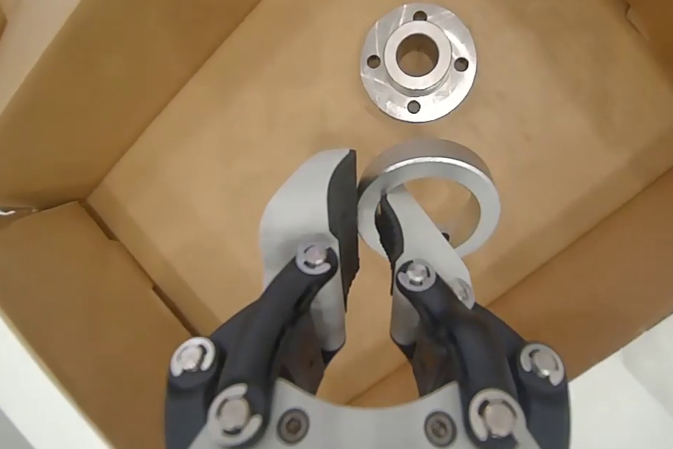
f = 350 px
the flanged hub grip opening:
56mm.
